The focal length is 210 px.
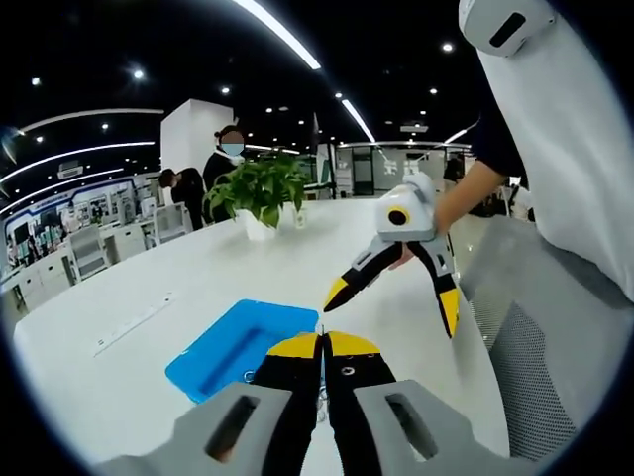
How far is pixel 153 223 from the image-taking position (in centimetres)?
203.3

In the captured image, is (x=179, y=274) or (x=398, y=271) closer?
(x=398, y=271)

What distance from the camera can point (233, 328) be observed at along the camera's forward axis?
25.3 centimetres

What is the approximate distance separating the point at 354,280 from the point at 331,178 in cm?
195.4

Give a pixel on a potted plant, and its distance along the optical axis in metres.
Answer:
[260,189], 0.656 metres

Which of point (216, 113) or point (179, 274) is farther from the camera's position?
point (216, 113)

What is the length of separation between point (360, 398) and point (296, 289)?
1.221 ft

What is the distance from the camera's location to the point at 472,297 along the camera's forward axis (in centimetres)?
32.2

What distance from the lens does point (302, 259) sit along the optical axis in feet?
1.86

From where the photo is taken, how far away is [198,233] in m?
1.01

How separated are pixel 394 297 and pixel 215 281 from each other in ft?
1.33

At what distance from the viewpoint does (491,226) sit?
31.1 centimetres

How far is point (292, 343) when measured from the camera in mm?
97

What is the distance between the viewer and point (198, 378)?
0.572ft

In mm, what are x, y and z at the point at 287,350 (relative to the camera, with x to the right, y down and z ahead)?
(-16, 53, 89)

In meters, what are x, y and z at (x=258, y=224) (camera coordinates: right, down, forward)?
(-0.229, -0.053, 0.740)

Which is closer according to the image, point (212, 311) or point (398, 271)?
point (212, 311)

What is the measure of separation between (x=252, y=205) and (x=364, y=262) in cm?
48.4
